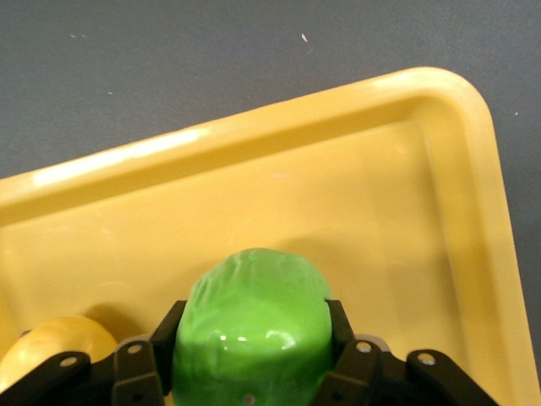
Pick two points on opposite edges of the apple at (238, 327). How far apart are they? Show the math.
True size ~ 5.7 cm
Edges: (178, 327), (331, 327)
Size in the image = 331 - 178 = 153 px
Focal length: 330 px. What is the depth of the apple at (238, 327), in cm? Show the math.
Depth = focal length * true size / size in the image = 330 * 5.7 / 153 = 12.3 cm
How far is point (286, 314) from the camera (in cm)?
11.6
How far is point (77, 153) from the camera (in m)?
0.199
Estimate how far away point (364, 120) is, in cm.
18.7
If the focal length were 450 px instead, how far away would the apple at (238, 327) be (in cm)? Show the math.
Depth = focal length * true size / size in the image = 450 * 5.7 / 153 = 16.8 cm
